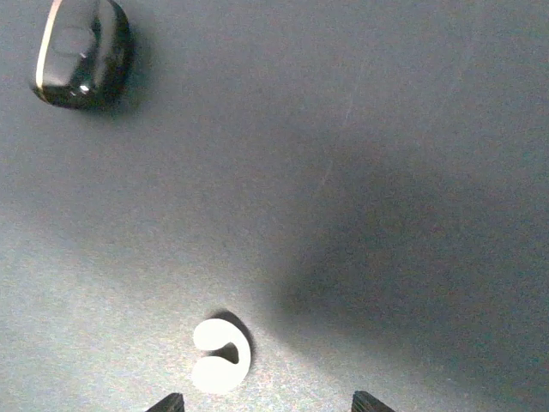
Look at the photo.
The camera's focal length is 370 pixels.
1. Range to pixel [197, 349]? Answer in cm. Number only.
15.8
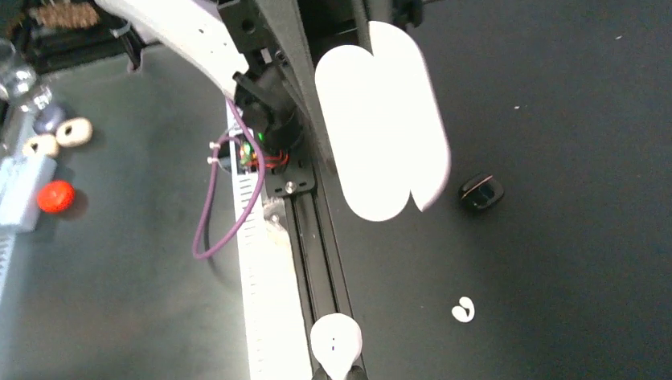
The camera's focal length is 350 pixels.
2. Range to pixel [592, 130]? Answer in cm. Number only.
49.0
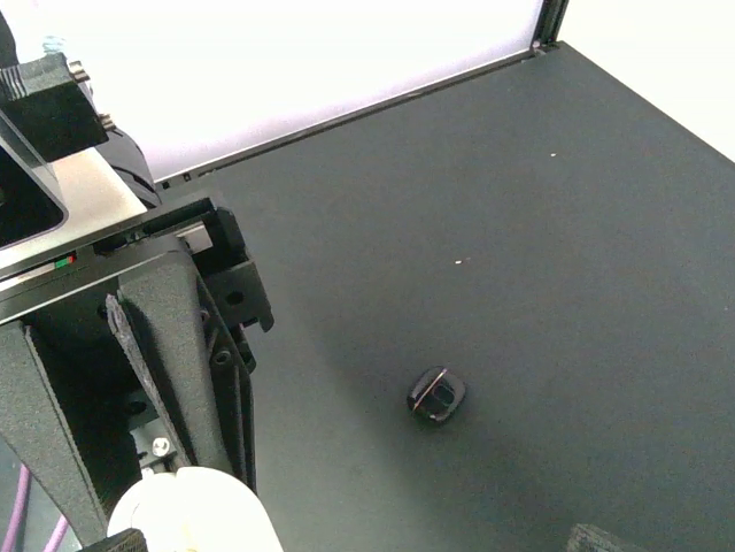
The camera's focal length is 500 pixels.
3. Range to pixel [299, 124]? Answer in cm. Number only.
76.0
